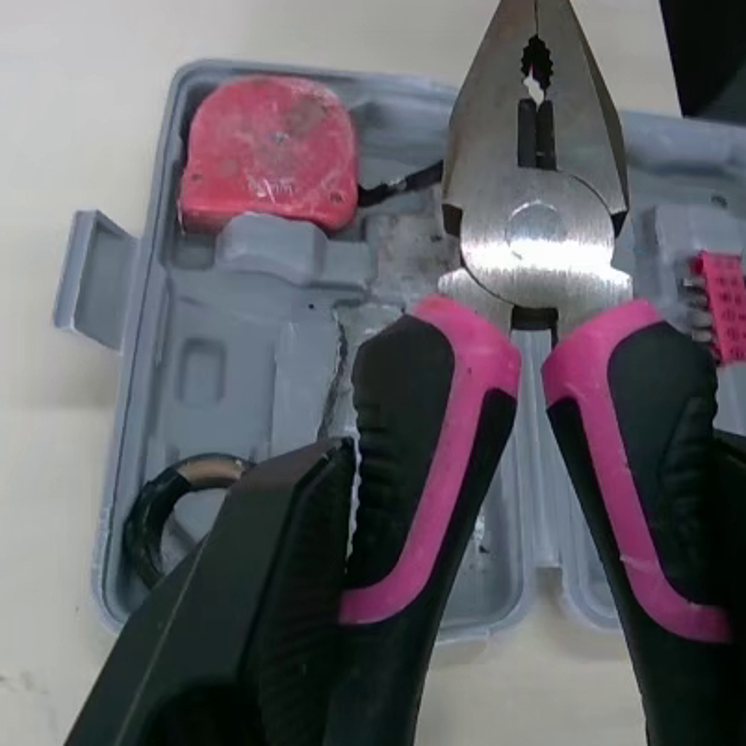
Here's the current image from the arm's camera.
Q1. Is the red tape measure's width bigger than 10 cm?
A1. no

Q2. For the pliers and the red tape measure, which is farther from the camera?
A2. the red tape measure

